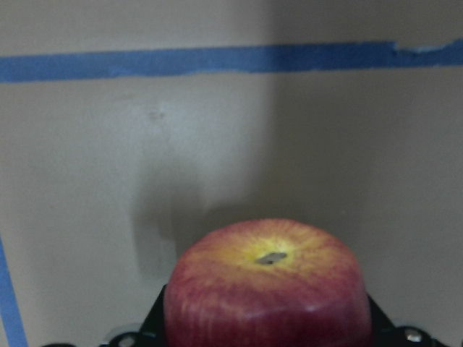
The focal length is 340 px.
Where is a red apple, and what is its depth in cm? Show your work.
Pixel: (265, 282)
Endpoints: (168, 283), (362, 283)
Apparent size = 362 − 168 = 194 px
Physical size ≈ 8.1 cm
Distance = focal length × physical size ÷ apparent size = 340 × 8.1 ÷ 194 = 14.2 cm
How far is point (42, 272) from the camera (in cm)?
17.6
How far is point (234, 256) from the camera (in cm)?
14.6
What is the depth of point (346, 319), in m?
0.125
